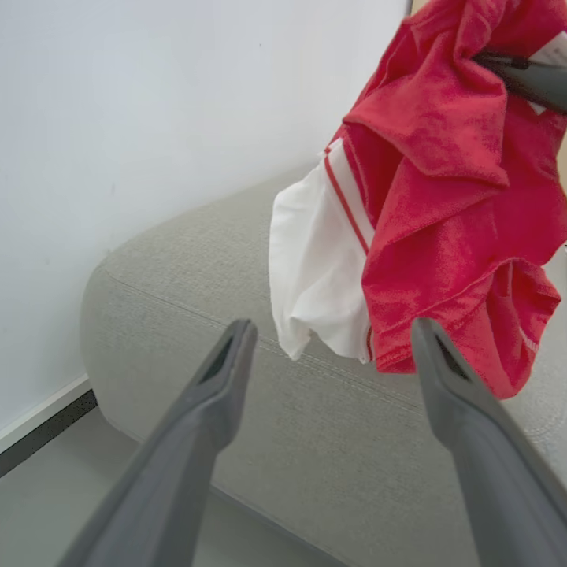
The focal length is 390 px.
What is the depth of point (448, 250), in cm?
19.0
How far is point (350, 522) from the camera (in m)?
0.362
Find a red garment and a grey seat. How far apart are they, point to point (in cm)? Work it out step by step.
Red garment: at (453, 146), depth ≈ 16.9 cm
Grey seat: at (334, 463), depth ≈ 33.8 cm
Difference in the image plane ≈ 21.6 cm
Depth difference = 33.8 − 16.9 = 16.9 cm
Distance = √(difference in the image plane² + depth difference²) = √(21.6² + 16.9²) = 27.4 cm
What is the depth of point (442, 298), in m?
0.190
